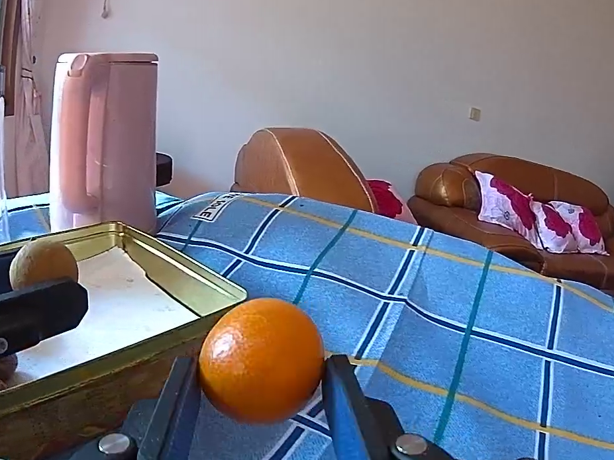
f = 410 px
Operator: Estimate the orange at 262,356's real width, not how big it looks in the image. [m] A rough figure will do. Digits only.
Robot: 0.03
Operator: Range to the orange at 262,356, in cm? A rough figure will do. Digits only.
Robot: 11
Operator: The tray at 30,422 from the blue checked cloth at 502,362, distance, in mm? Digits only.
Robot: 326
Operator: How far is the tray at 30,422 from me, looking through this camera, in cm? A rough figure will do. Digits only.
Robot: 17
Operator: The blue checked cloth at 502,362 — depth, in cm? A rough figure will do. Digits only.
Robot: 28
